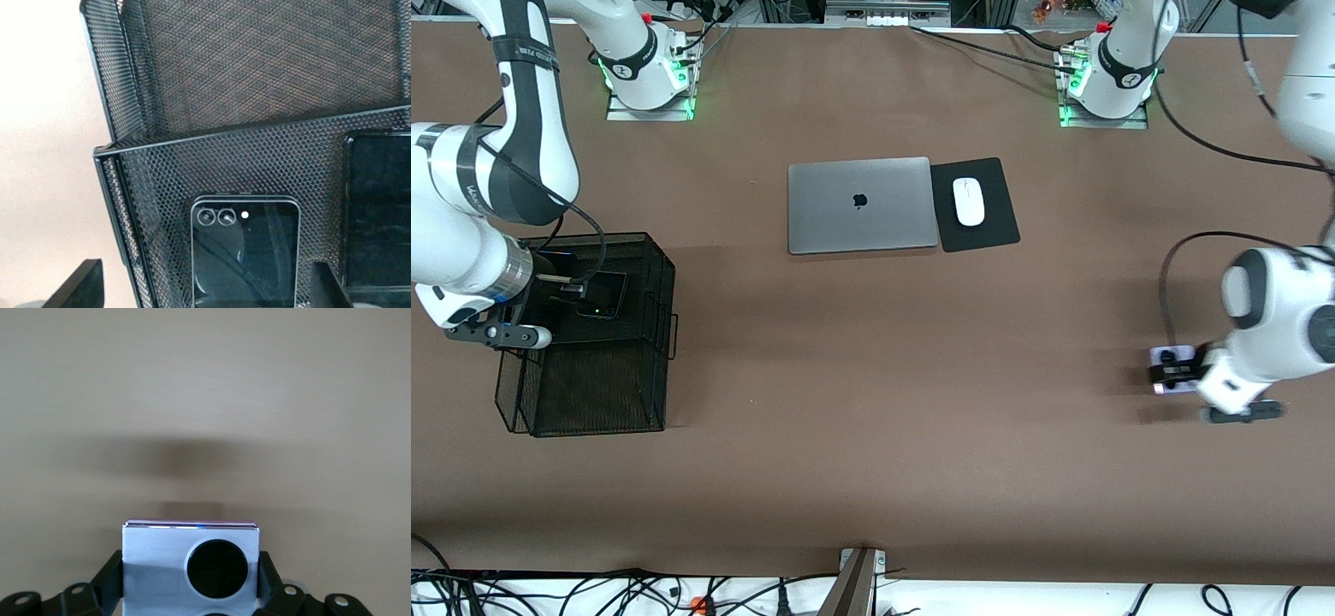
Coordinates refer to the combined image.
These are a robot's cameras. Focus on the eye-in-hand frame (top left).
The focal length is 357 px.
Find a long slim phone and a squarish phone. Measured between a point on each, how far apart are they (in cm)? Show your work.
Long slim phone: at (401, 210), depth ≈ 23.1 cm
Squarish phone: at (245, 255), depth ≈ 24.6 cm
Gap across the image ≈ 10.7 cm
Depth gap = 24.6 - 23.1 = 1.5 cm
Total distance = sqrt(gap across the image^2 + depth gap^2) = sqrt(10.7^2 + 1.5^2) = 10.8 cm
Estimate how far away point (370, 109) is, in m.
0.199
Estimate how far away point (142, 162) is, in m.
0.251
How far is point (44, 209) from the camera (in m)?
0.387
